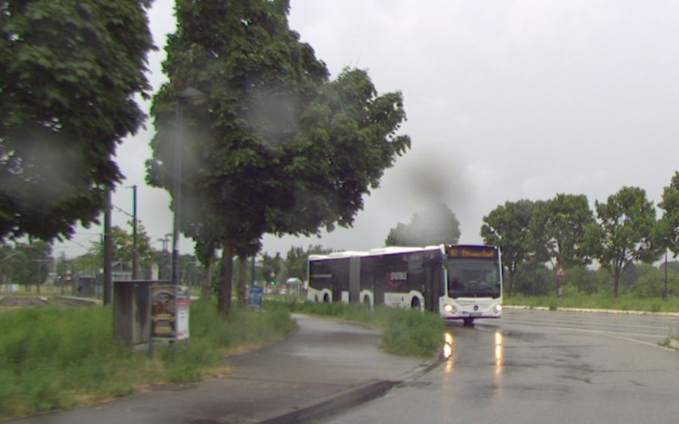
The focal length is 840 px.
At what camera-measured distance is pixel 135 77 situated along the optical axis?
37.4 feet

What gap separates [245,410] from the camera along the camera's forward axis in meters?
8.83

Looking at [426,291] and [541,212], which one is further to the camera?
[541,212]

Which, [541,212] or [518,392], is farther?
[541,212]

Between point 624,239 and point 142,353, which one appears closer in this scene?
point 142,353

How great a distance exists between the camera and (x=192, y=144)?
67.1ft

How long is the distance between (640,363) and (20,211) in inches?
409

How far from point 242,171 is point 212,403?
1091 cm

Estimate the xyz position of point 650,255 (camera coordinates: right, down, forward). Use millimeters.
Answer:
(25558, 3373, 66017)

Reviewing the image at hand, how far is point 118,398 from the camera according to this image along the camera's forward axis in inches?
375

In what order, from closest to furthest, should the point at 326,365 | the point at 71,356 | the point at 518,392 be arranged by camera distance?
the point at 518,392
the point at 71,356
the point at 326,365

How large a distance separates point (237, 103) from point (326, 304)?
17.7 metres

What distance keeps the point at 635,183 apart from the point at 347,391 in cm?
6240

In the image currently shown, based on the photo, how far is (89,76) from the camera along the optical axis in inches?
411

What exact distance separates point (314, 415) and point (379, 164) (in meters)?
12.4

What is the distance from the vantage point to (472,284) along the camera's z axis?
30645 mm

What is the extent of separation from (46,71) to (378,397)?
5.46 meters

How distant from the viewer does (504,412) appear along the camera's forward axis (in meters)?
9.37

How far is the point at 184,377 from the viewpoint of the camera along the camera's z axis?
11.2 meters

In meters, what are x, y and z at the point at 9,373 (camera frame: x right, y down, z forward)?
(-3.50, 1.69, 9.52)

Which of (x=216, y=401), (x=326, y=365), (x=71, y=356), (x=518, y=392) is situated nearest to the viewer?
(x=216, y=401)

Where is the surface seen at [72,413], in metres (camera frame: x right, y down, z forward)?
(-2.62, 1.95, 8.70)

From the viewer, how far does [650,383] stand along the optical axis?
1165 cm
